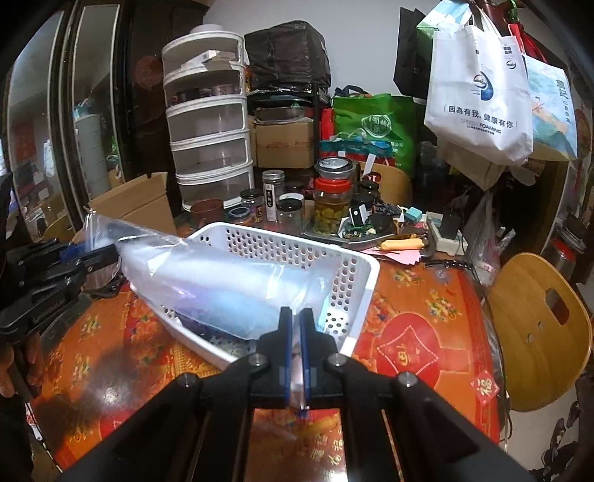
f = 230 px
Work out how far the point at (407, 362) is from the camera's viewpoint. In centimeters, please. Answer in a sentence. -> The point at (407, 362) has a depth from the camera of 28.6cm.
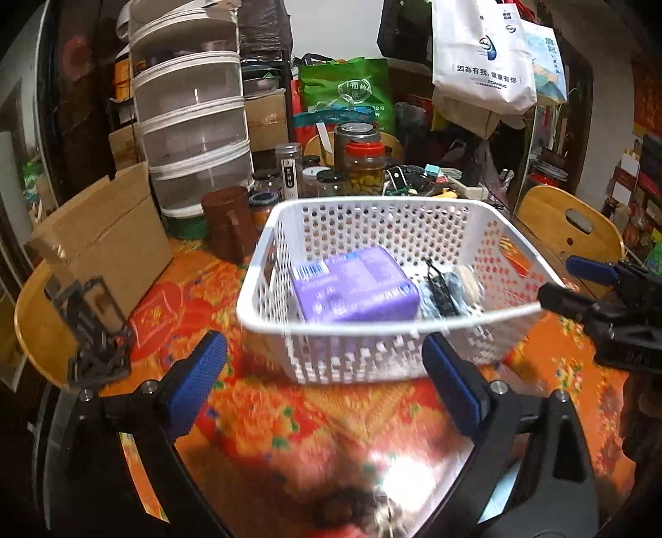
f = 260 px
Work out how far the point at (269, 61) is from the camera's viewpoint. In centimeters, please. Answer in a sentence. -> The point at (269, 61) has a depth from the camera of 67.5cm.
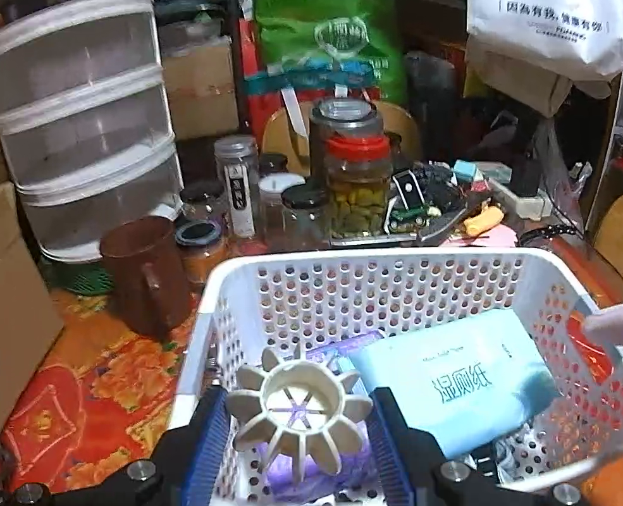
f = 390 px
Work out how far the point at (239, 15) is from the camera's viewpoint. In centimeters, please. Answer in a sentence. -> The point at (239, 15) has a depth from the camera of 79.0cm.
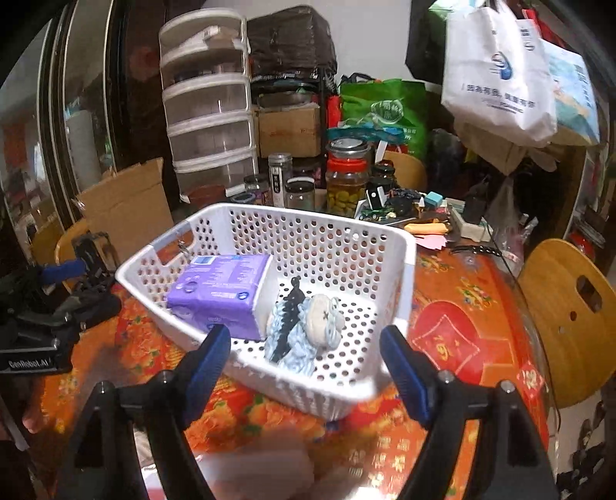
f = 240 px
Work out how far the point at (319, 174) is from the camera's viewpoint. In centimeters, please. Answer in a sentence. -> The point at (319, 174) has a depth from the camera of 92.4cm.
